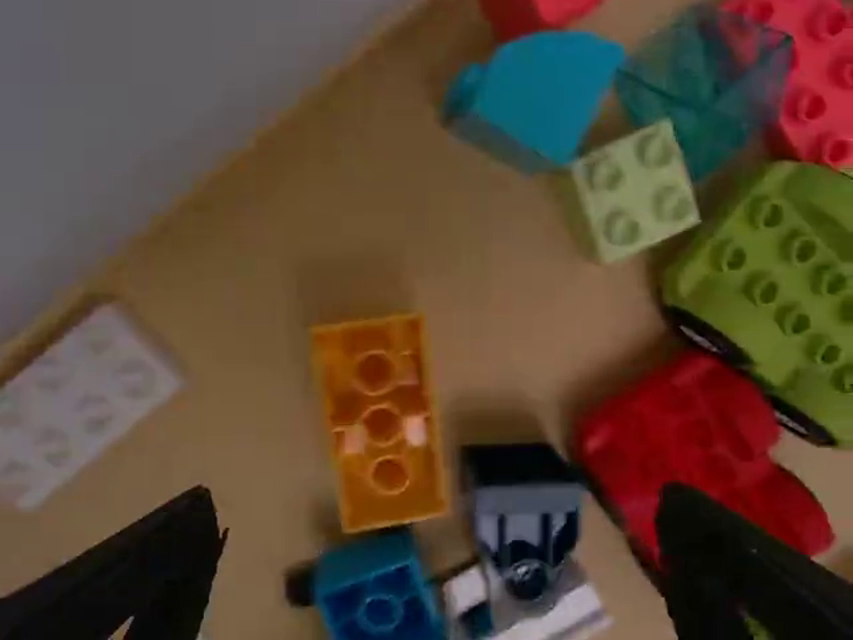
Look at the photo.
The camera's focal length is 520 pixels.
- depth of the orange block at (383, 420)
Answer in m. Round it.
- around 0.15 meters
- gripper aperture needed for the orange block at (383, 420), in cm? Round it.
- around 3 centimeters
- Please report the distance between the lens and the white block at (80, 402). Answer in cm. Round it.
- around 15 centimeters
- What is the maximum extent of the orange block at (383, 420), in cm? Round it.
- around 6 centimeters
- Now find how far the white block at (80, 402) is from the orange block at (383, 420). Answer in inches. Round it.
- around 4 inches
